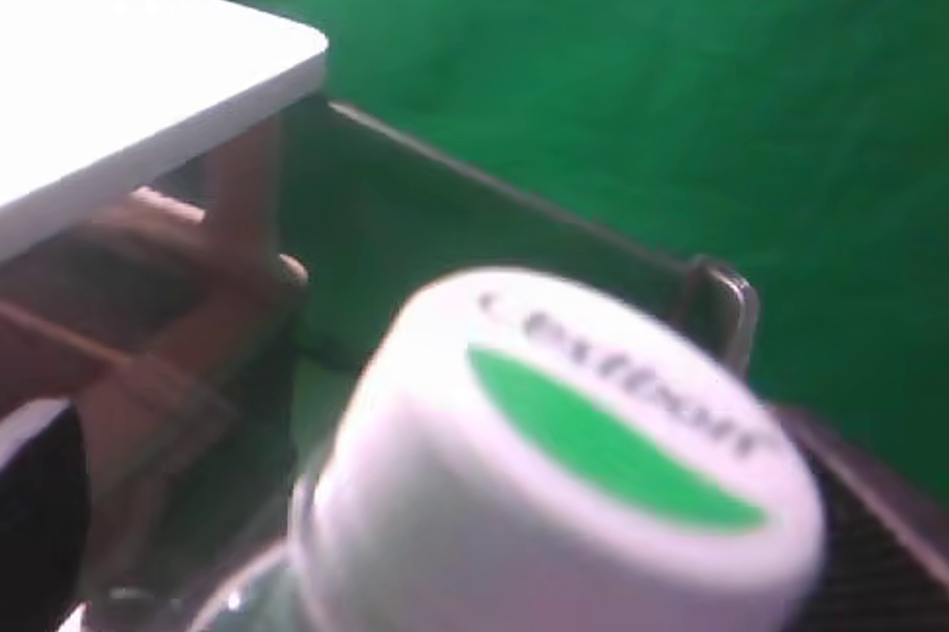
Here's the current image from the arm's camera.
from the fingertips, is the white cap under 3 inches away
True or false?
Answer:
True.
